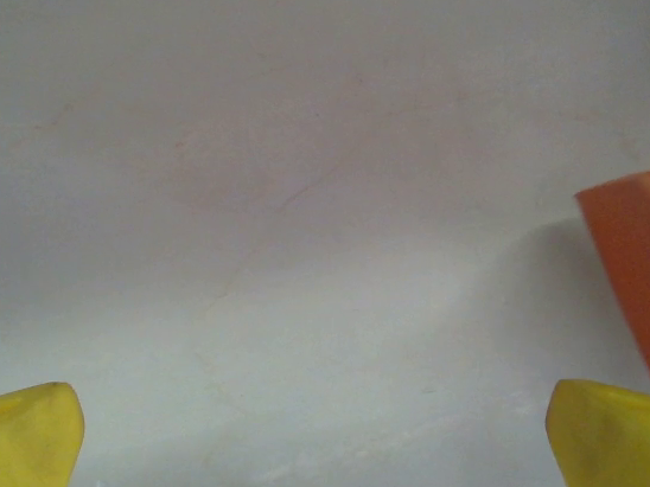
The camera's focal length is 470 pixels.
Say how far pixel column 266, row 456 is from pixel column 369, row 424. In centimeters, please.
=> About 4.1 centimeters apart.
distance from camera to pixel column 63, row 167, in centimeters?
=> It's about 16.7 centimeters away.
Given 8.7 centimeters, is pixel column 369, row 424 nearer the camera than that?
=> No.
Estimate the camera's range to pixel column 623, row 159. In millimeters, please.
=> I'd estimate 178 millimeters.
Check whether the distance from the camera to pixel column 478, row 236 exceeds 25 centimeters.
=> No.
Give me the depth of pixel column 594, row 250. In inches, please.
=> Estimated at 7.0 inches.
